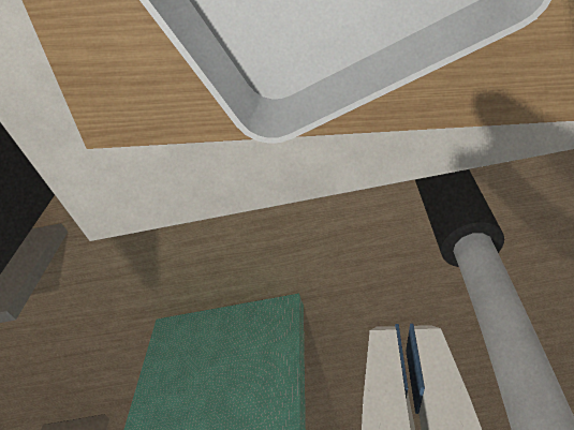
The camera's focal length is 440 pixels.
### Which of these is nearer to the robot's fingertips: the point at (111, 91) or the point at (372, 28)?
the point at (372, 28)

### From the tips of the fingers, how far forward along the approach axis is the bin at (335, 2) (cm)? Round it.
~37cm

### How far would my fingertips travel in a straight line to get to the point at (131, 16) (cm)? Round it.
~41cm

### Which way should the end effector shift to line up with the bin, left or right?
left

